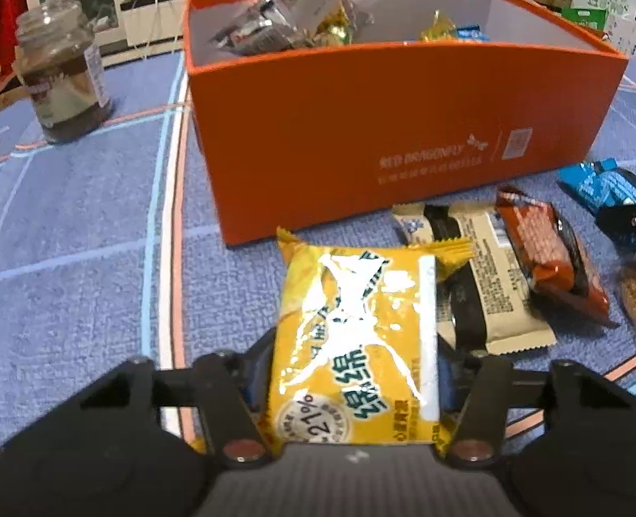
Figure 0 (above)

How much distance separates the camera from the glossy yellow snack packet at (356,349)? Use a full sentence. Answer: In this image, the depth of the glossy yellow snack packet at (356,349) is roughly 0.118m.
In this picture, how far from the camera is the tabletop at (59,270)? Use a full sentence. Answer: The distance from the camera to the tabletop at (59,270) comes out to 0.208m.
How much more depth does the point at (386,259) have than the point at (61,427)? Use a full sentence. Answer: Along the optical axis, the point at (386,259) is offset behind the point at (61,427) by 0.075m.
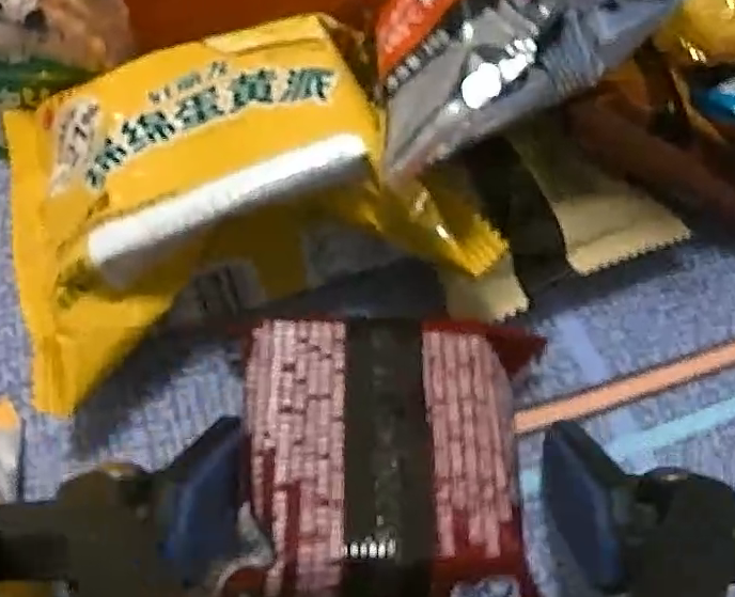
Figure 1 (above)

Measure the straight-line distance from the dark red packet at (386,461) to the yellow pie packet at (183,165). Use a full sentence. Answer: The actual distance between the dark red packet at (386,461) and the yellow pie packet at (183,165) is close to 0.074m.
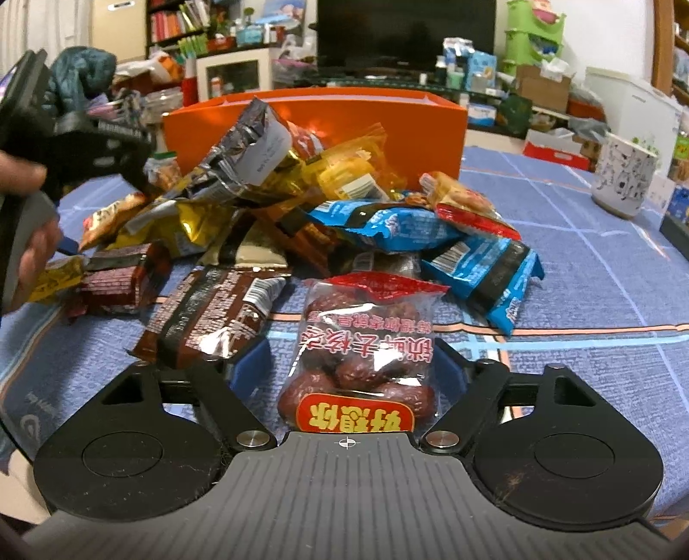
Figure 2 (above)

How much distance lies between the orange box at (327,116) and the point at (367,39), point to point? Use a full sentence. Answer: From the orange box at (327,116) to the point at (367,39) it is 1.685m.
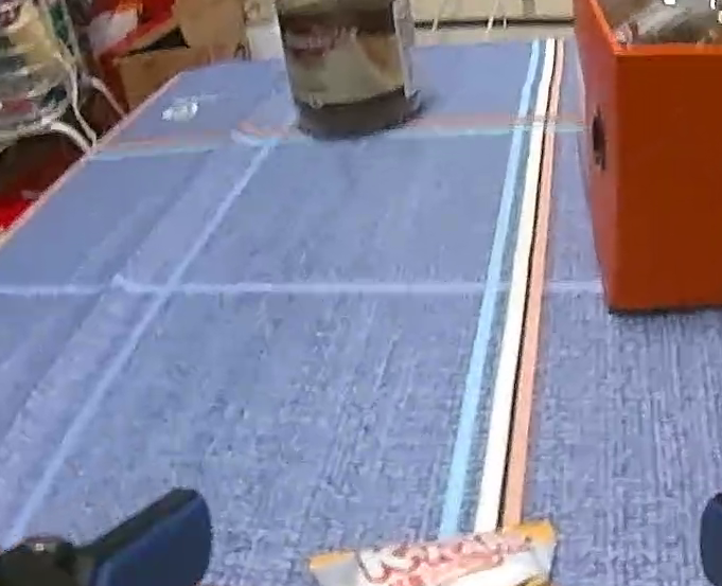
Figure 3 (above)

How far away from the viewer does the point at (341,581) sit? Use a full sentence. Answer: From the lens, the point at (341,581) is about 0.202m away.
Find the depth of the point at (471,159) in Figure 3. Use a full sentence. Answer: The estimated depth of the point at (471,159) in Figure 3 from the camera is 0.414m.
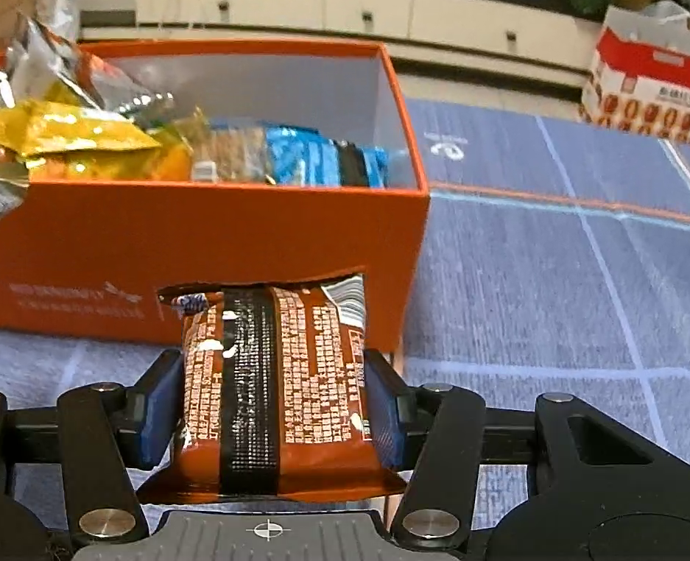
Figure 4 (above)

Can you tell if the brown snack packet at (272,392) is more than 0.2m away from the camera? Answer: no
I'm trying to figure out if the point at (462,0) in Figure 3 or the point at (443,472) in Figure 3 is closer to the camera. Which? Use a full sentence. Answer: In the comparison between the point at (462,0) in Figure 3 and the point at (443,472) in Figure 3, the closer to the camera is the point at (443,472) in Figure 3.
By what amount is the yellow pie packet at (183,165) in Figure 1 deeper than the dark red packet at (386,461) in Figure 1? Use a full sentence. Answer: The distance from the camera to the yellow pie packet at (183,165) in Figure 1 minus the distance to the dark red packet at (386,461) in Figure 1 comes out to 0.027m.
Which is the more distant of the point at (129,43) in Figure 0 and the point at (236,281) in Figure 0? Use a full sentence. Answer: Of the point at (129,43) in Figure 0 and the point at (236,281) in Figure 0, the one sitting further away is the point at (129,43) in Figure 0.
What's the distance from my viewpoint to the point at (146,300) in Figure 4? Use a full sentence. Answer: From where the picture was taken, the point at (146,300) in Figure 4 is about 0.250m away.
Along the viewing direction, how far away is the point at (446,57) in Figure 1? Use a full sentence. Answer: The range from the camera to the point at (446,57) in Figure 1 is 0.149m.
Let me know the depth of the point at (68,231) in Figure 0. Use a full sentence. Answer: The estimated depth of the point at (68,231) in Figure 0 from the camera is 0.229m.
